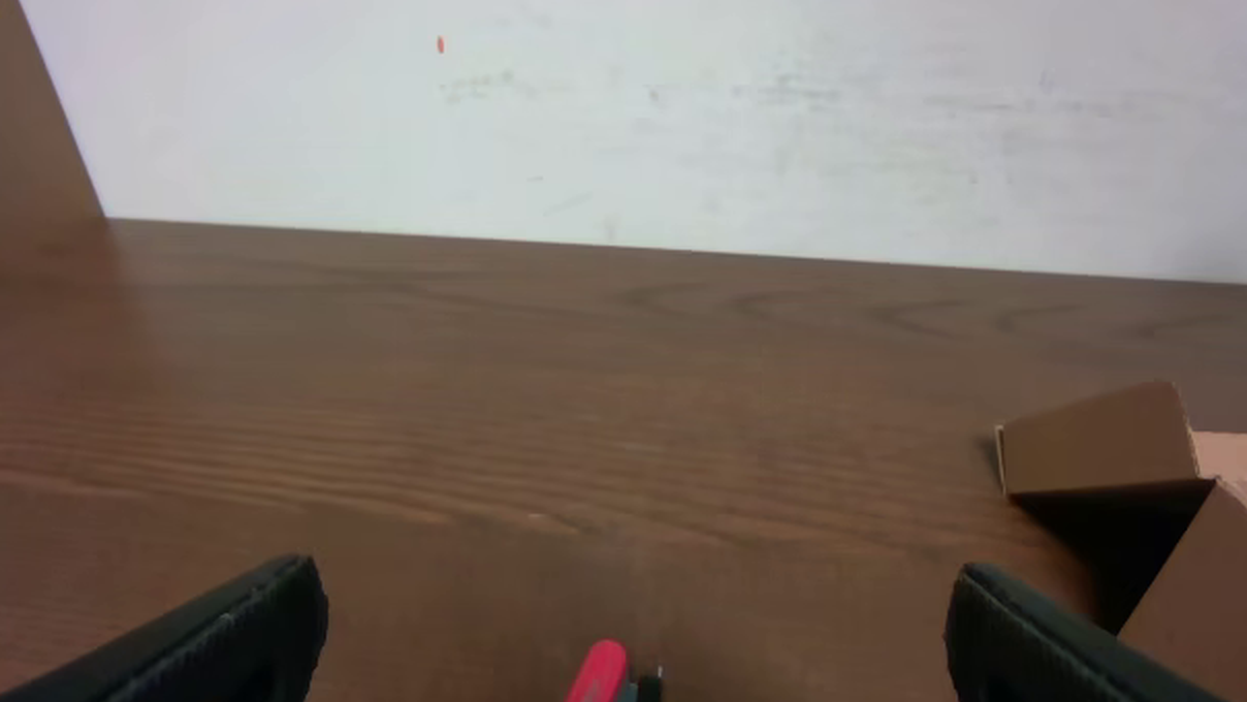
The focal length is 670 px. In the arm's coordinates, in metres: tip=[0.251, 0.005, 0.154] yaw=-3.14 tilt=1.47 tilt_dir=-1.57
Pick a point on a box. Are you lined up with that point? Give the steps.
Box: pixel (1113, 447)
Where the gripper would land if it went straight down: below the image
Error right in the image ≈ 0.207 m
Error up in the image ≈ 0.156 m
Image right, in the arm's axes = (cos(yaw), sin(yaw)) = (cos(-3.14), sin(-3.14)) = (-1.000, -0.002)
Image up, in the arm's axes = (-sin(yaw), cos(yaw)) = (0.002, -1.000)
Move = error right · image right + error up · image up = 0.207 · (-1.000, -0.002) + 0.156 · (0.002, -1.000) = (-0.207, -0.156) m
Goal = tip + move = (0.251, 0.005) + (-0.207, -0.156) = (0.044, -0.151) m
Length of the move = √((-0.207)² + (-0.156)²) = 0.259 m
Lined up (within 0.02 m)? 0.259 ≥ 0.02, so no
